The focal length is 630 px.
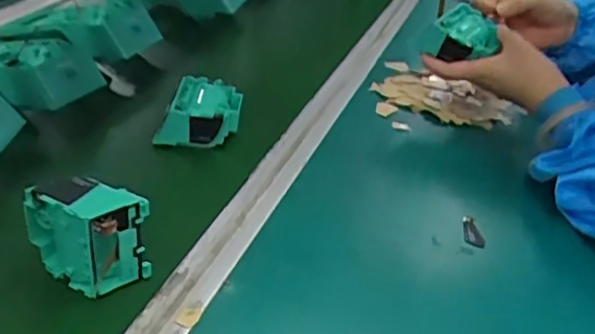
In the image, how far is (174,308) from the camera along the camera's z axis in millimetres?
434

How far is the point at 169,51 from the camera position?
766 millimetres

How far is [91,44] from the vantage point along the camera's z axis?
2.357 ft

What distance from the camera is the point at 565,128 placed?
591 millimetres

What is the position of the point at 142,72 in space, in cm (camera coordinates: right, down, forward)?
(-18.0, -11.0, 73.4)

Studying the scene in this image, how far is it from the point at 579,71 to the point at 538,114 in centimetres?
18.2

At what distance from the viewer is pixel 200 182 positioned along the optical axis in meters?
0.599

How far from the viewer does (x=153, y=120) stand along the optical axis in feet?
2.115

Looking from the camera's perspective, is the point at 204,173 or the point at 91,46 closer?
the point at 204,173

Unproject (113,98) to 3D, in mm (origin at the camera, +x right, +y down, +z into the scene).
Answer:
(-205, -76, 703)

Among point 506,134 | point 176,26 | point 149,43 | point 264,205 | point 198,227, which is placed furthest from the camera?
point 176,26

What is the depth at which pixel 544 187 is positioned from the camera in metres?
0.611

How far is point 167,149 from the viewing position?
0.606 m

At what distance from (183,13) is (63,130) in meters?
0.321

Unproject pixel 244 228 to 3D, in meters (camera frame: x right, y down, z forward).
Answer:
(-0.043, 0.050, 0.515)

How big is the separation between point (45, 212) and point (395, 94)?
0.435 meters

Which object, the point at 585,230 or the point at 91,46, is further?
the point at 91,46

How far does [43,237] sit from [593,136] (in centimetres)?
48.1

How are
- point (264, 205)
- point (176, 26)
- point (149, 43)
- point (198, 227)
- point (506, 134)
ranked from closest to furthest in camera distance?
point (264, 205), point (198, 227), point (506, 134), point (149, 43), point (176, 26)

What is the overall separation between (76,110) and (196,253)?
265 mm

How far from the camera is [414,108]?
0.712 metres

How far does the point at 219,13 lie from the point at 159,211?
35.5cm

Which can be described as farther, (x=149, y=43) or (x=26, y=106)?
(x=149, y=43)
